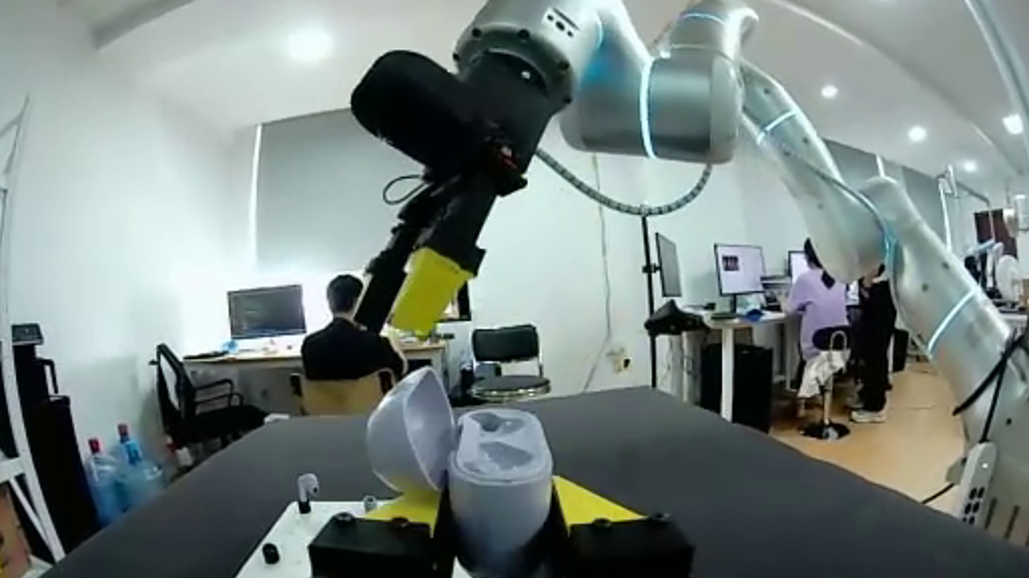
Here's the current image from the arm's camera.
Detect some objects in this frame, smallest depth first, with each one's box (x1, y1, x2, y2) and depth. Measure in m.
- black office chair: [150, 343, 265, 450], 1.710 m
- black office chair: [802, 327, 850, 440], 1.842 m
- black office chair: [467, 325, 552, 403], 2.052 m
- black computer tower: [698, 343, 774, 431], 2.163 m
- computer monitor: [656, 233, 682, 299], 2.321 m
- computer monitor: [714, 245, 764, 297], 2.559 m
- computer monitor: [227, 285, 307, 341], 2.570 m
- white desk: [183, 341, 447, 411], 2.619 m
- white desk: [688, 311, 798, 421], 2.812 m

